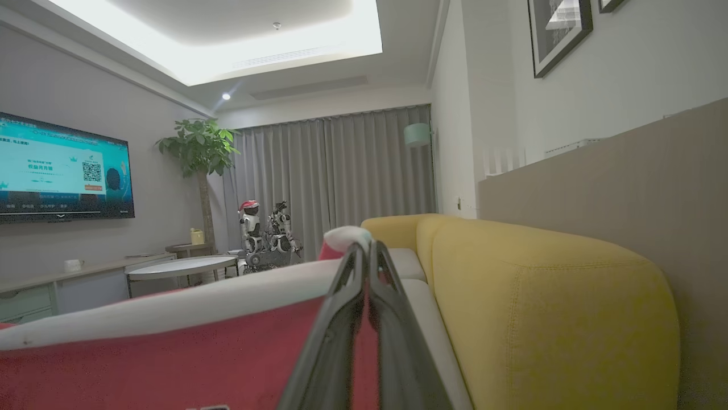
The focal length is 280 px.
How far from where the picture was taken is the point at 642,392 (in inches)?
17.04

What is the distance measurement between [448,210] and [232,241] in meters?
3.075

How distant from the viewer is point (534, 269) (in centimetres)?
48.2

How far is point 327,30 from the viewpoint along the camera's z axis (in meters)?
2.824

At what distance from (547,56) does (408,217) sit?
1.864 meters

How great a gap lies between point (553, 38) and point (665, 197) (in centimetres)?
108.8

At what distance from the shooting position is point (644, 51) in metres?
0.760

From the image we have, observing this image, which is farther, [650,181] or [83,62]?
[83,62]

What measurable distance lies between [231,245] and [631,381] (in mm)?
4349

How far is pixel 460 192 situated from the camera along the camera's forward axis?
2.135m

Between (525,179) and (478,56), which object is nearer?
(525,179)

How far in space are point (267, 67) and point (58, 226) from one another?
245.9 centimetres

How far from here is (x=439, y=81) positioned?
283.4 cm

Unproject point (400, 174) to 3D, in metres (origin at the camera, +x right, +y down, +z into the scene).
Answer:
(0.479, -0.717, 3.756)

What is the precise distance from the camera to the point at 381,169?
3.787 m

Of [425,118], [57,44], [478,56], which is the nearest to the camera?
[478,56]

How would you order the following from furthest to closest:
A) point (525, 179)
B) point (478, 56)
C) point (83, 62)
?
point (83, 62)
point (478, 56)
point (525, 179)

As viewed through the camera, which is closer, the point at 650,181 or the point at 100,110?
the point at 650,181

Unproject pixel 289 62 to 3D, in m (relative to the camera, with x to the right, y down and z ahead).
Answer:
(-0.840, -1.848, 3.107)

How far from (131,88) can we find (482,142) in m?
3.406

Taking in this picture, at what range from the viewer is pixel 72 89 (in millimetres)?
2200

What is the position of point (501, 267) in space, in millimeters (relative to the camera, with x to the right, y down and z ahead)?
(264, 77, 538)

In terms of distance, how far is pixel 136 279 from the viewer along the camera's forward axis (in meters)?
1.902
